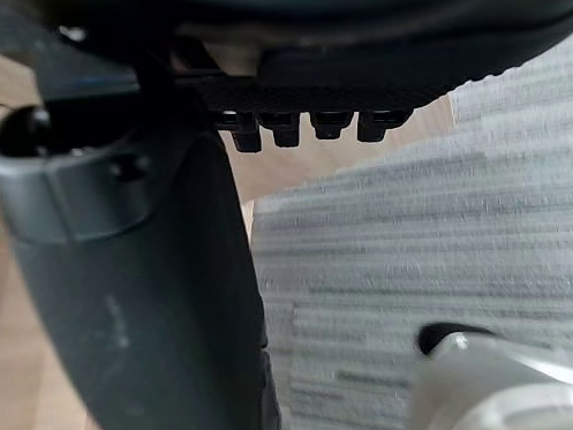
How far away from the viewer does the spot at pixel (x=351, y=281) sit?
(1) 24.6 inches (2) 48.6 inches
(1)
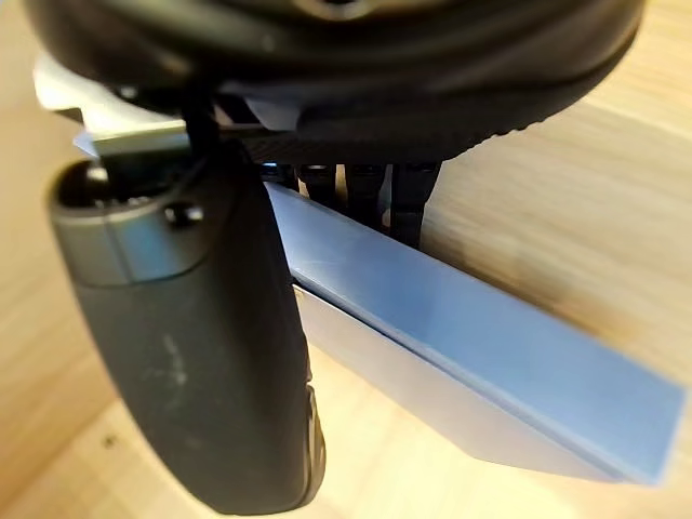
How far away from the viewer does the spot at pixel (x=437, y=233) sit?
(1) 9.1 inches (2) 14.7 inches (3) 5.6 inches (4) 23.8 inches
(3)
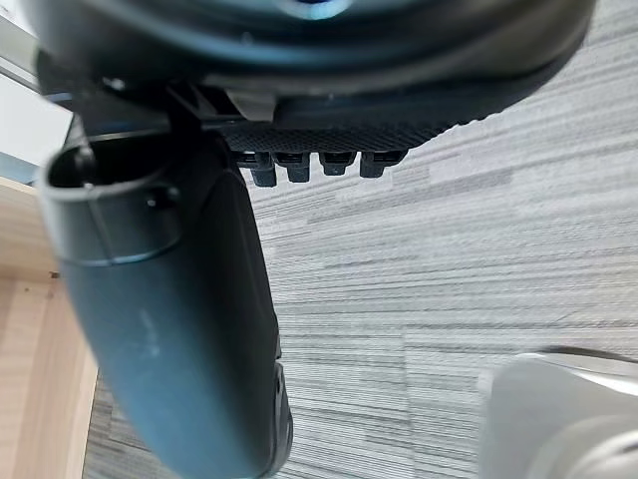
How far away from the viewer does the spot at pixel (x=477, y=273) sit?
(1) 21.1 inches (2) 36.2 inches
(1)
